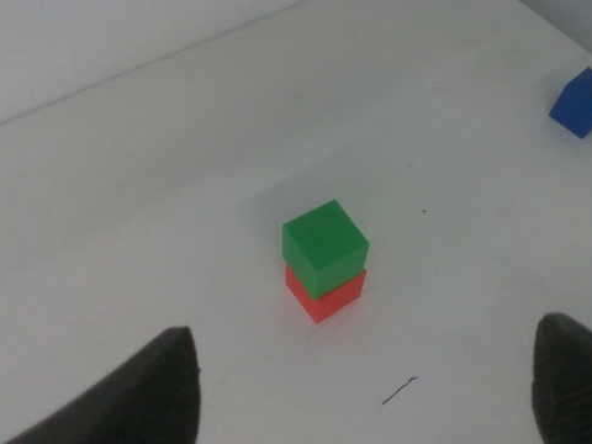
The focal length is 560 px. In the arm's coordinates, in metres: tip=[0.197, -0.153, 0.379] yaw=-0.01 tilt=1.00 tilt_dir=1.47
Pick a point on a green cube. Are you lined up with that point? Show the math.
Green cube: at (323, 241)
Where the gripper would land, going straight down: below the picture
Offset right in the picture: about 0.006 m
Offset up in the picture: about 0.202 m
Picture right, in the arm's axes = (cos(yaw), sin(yaw)) = (cos(-0.01), sin(-0.01)) = (1.000, -0.010)
Picture up, in the arm's axes = (-sin(yaw), cos(yaw)) = (0.010, 1.000)
Move = offset right * picture right + offset up * picture up = 0.006 * (1.000, -0.010) + 0.202 * (0.010, 1.000) = (0.008, 0.202) m
Goal = tip + move = (0.197, -0.153) + (0.008, 0.202) = (0.205, 0.049) m
Length of the move = sqrt(0.008^2 + 0.202^2) = 0.202 m
Lined up (within 0.02 m)? 0.202 >= 0.02, so no
